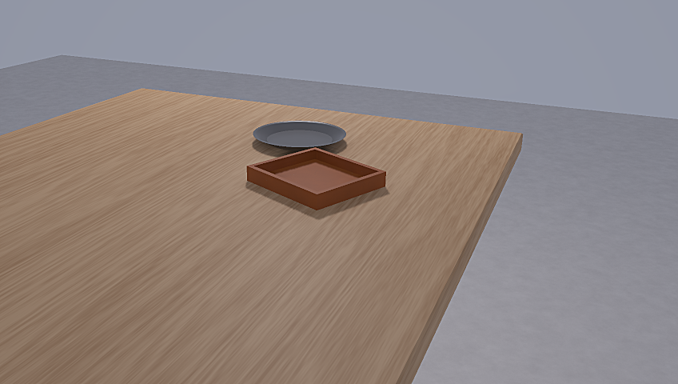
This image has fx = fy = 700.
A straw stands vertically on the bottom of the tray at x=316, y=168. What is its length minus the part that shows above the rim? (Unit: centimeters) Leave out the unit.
1.4

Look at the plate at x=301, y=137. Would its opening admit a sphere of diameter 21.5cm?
No.

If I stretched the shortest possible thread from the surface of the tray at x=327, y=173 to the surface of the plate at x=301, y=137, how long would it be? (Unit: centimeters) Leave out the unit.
2.5

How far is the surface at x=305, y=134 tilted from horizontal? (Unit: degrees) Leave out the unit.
1

